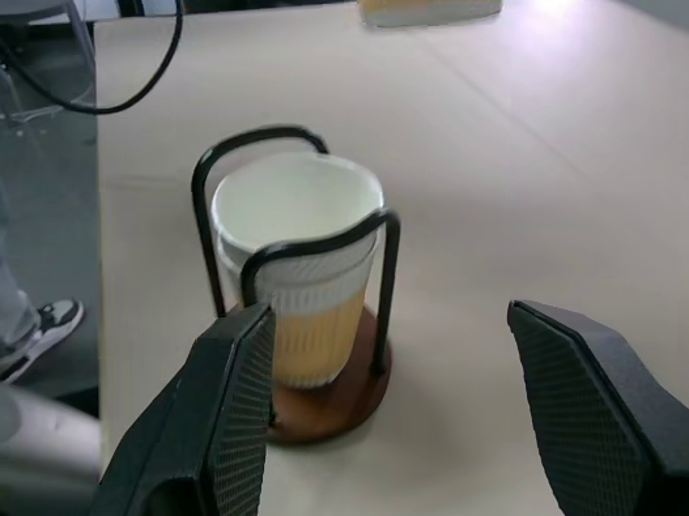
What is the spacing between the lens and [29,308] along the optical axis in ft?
3.589

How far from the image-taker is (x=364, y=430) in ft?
0.863

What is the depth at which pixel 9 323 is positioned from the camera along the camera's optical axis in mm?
1023

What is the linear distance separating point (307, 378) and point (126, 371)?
0.343 ft

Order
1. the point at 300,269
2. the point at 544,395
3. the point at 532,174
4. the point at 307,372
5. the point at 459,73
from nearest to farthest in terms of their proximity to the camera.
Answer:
the point at 544,395 → the point at 300,269 → the point at 307,372 → the point at 532,174 → the point at 459,73

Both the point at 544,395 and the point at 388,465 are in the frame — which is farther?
the point at 388,465

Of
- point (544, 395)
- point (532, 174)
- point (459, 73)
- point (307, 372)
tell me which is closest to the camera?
point (544, 395)

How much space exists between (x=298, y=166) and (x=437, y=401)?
14.4 centimetres

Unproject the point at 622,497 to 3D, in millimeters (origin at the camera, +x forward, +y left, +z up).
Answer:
(65, -35, -30)

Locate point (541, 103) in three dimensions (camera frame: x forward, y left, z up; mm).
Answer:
(557, -214, 167)

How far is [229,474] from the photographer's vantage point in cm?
6.7

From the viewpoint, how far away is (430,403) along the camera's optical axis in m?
0.276

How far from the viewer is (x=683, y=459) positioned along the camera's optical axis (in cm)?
6.1

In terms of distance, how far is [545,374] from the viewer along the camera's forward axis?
3.50 inches

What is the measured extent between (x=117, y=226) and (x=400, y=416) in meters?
0.248

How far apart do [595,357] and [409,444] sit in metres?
0.200

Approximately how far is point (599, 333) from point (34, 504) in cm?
45.7

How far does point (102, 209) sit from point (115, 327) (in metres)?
0.127

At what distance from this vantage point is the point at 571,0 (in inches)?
34.78

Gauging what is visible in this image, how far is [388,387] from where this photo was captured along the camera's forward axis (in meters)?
0.282

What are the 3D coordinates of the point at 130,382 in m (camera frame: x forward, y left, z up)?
(0.278, 0.117, -0.068)

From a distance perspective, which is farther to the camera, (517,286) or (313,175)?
(517,286)
